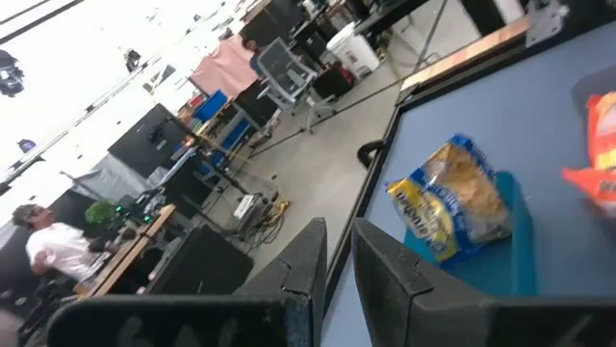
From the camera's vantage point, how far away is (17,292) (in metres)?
2.716

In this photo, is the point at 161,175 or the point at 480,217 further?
the point at 161,175

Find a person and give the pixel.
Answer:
[43,245]

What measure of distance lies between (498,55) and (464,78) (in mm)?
77

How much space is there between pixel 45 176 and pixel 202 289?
2.631 meters

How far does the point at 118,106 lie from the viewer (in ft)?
14.051

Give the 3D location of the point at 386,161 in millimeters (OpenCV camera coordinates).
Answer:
(161, -32, 666)

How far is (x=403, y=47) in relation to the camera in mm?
3764

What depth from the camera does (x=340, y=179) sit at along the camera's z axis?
8.757 ft

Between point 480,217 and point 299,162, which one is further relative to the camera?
point 299,162

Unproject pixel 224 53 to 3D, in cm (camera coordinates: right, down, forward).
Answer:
(-143.0, -204.2, 516.1)

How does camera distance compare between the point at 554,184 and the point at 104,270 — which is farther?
the point at 104,270

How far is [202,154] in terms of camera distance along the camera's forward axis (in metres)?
3.257

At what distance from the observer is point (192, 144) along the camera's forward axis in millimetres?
3191

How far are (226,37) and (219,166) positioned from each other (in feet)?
8.965

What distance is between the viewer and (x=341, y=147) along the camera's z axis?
3095 mm

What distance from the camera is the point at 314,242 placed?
0.084 meters

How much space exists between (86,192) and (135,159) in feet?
2.865
